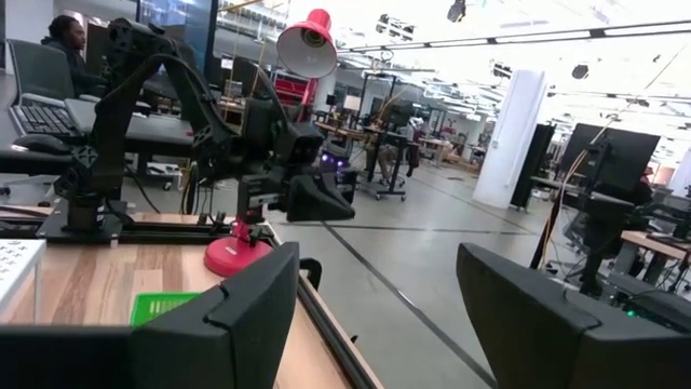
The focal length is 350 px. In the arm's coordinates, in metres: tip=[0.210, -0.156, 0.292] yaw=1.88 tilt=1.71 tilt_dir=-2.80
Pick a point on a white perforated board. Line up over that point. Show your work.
White perforated board: at (23, 252)
Spot straight below the gripper: below the image
Error right in the image ≈ -0.319 m
Error up in the image ≈ 0.240 m
Image right, in the arm's axes = (cos(yaw), sin(yaw)) = (cos(1.88), sin(1.88)) = (-0.304, 0.953)
Image up, in the arm's axes = (-sin(yaw), cos(yaw)) = (-0.953, -0.304)
Move = error right * image right + error up * image up = -0.319 * (-0.304, 0.953) + 0.240 * (-0.953, -0.304) = (-0.132, -0.377) m
Goal = tip + move = (0.210, -0.156) + (-0.132, -0.377) = (0.078, -0.533) m
Length of the move = sqrt((-0.132)^2 + (-0.377)^2) = 0.399 m
Lined up before moving (within 0.02 m)? 0.399 >= 0.02, so no
